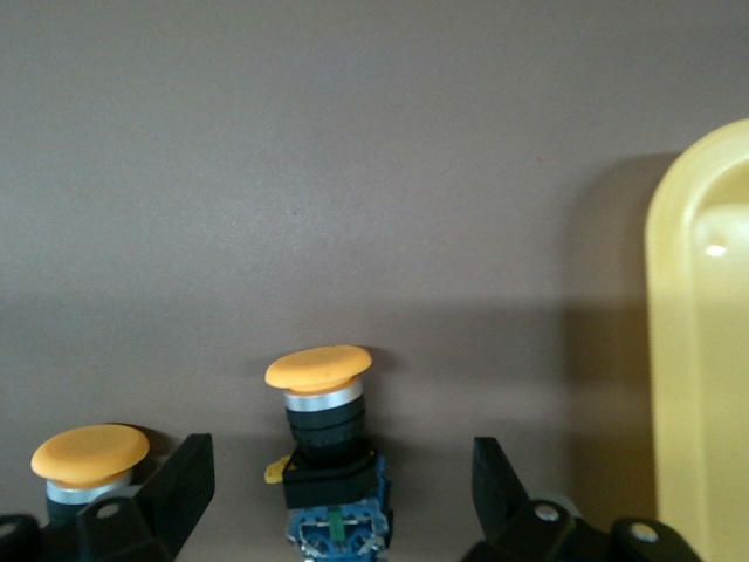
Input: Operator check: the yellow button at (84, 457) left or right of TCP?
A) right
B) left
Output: B
